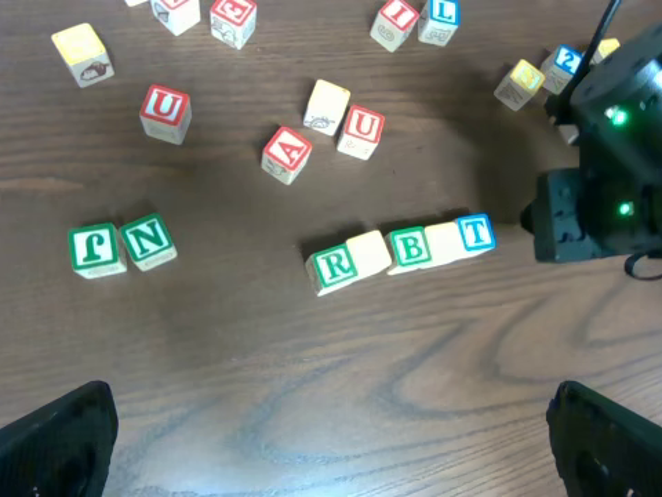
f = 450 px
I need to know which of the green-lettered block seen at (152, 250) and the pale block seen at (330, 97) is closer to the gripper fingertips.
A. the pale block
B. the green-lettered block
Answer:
B.
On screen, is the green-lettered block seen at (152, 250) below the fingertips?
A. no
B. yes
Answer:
A.
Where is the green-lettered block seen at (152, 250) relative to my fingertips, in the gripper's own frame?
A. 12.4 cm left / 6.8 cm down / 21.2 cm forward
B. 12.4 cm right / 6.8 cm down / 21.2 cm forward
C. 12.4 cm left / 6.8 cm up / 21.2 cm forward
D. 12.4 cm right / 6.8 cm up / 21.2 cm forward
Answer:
A.
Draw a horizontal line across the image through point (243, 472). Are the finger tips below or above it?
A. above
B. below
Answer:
A.
